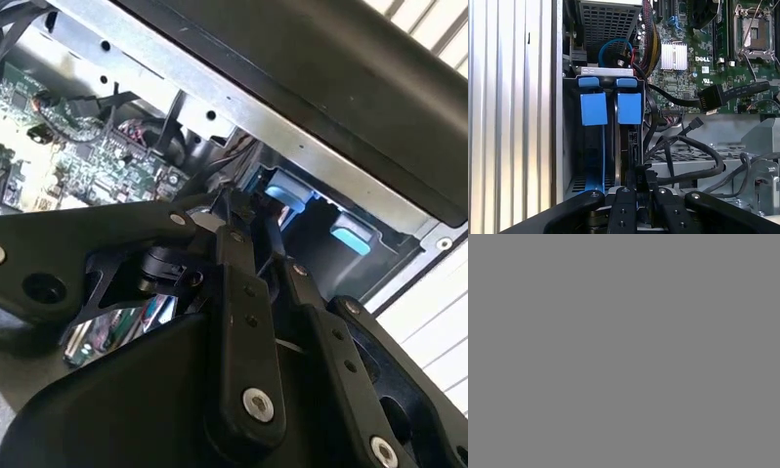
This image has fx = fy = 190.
Distance of the small black plug at (641, 172) relative to the disk at (627, 144)? (in centimetres) Digits only. -> 2.6
Next: the disk at (627, 144) or the spot at (705, 186), which is closer to the camera? -> disk at (627, 144)
what is distance of the spot at (612, 43) to the camera
(in centimetres) Digits only. -> 22.7
Determine whether the small black plug at (641, 172) is positioned at a distance of less than 22 cm from the camera. (Y/N) -> Y
Which is closer to the camera if you compare the spot at (518, 162) and the spot at (624, 93)? -> spot at (624, 93)
Compare the depth of the spot at (503, 61) and the spot at (647, 208); which is closer to the camera? -> spot at (647, 208)
What distance is the spot at (669, 24) from the camera at? (in centimetres) Digits only. -> 31.1
